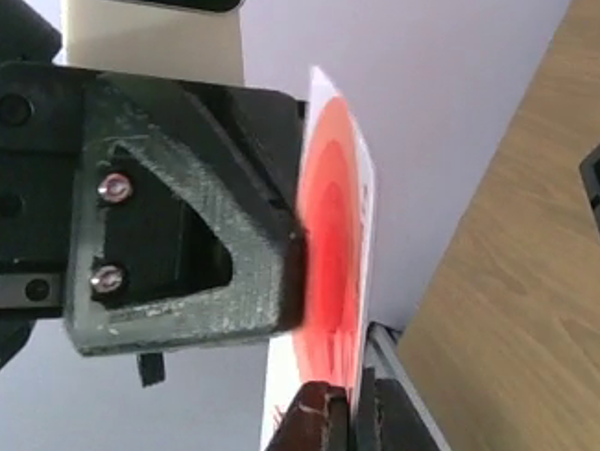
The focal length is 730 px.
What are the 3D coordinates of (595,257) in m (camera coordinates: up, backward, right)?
(-0.022, -0.477, 0.199)

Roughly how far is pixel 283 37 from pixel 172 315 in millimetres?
546

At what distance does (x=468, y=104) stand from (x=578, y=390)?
33.5cm

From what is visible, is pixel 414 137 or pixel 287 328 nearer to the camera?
pixel 287 328

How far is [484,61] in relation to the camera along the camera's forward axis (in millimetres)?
686

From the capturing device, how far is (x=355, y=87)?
67.9 centimetres

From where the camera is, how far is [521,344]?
20.41 inches

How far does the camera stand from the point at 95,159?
165 millimetres

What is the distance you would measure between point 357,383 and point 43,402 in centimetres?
70.9

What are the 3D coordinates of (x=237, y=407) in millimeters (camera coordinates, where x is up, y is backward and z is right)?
(-186, -765, -63)

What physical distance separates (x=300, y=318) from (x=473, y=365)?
481 millimetres

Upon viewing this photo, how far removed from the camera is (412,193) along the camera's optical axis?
0.719 meters

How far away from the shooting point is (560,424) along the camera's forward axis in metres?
0.451

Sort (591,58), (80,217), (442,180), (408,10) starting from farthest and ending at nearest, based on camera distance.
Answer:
1. (442,180)
2. (408,10)
3. (591,58)
4. (80,217)

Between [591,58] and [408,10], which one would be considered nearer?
[591,58]

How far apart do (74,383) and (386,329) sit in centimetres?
31.3

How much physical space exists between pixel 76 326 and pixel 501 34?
1.984ft

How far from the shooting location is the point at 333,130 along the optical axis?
10.3 centimetres

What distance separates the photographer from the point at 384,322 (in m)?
0.757

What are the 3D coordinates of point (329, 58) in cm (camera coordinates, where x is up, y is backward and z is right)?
(15.7, -66.8, 2.8)

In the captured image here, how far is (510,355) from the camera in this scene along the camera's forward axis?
528 mm

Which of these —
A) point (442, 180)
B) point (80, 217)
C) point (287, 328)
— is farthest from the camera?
point (442, 180)
